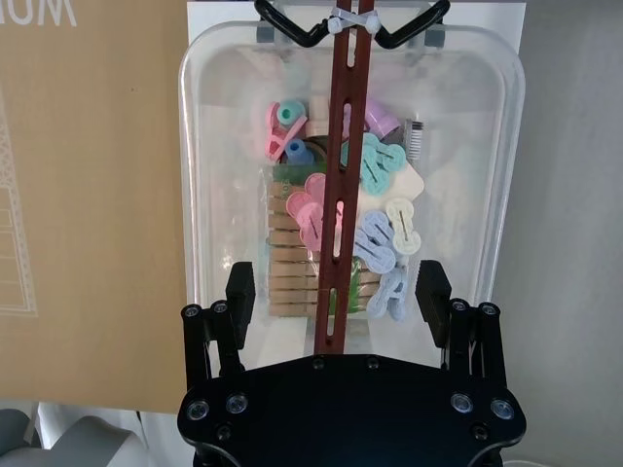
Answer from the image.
<question>What's the distance from my viewpoint to the surface at (x=454, y=182), in inches?</question>
<answer>14.8 in</answer>
<question>Tell me which of the surface at (x=215, y=53) and the surface at (x=522, y=351) sits nearer to the lens.</question>
<answer>The surface at (x=215, y=53)</answer>
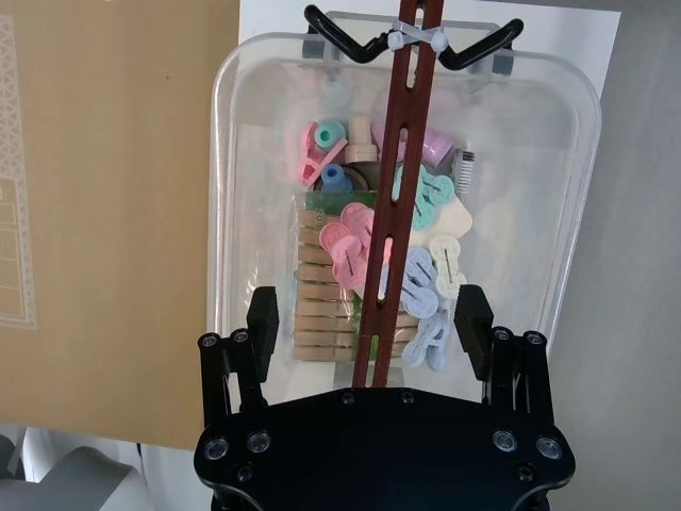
<question>What's the distance from my viewpoint to the surface at (x=660, y=414), in inches?</question>
<answer>41.7 in</answer>
<question>Tell me which of the surface at (x=33, y=459) and the surface at (x=608, y=491) sits nearer to the lens.</question>
<answer>The surface at (x=33, y=459)</answer>
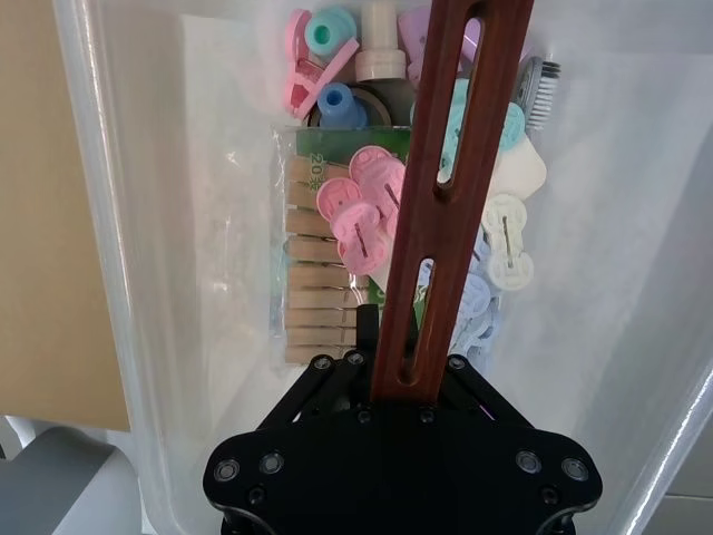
<question>What's the distance from my viewpoint to the surface at (x=549, y=490), in inches?</question>
<answer>4.1 in</answer>
<question>Tell me which of the surface at (x=263, y=22) and the surface at (x=238, y=387) sits nearer to the lens.</question>
<answer>The surface at (x=263, y=22)</answer>
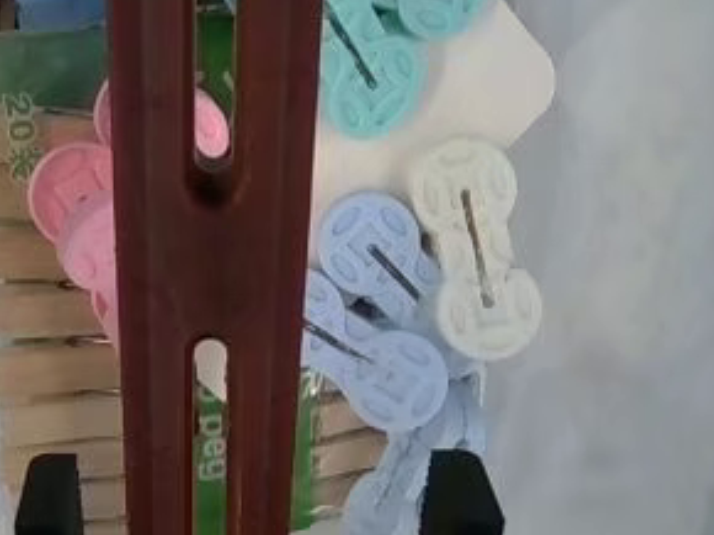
<question>What's the distance from my viewpoint to the surface at (x=589, y=102), in inches?</question>
<answer>10.7 in</answer>
<question>Tell me which of the surface at (x=151, y=373) and the surface at (x=648, y=269) sits nearer to the lens.</question>
<answer>The surface at (x=151, y=373)</answer>
